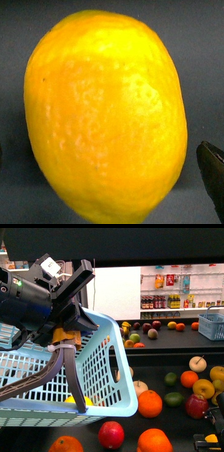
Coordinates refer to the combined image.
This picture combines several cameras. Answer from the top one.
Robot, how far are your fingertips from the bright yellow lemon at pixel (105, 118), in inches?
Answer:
1.4
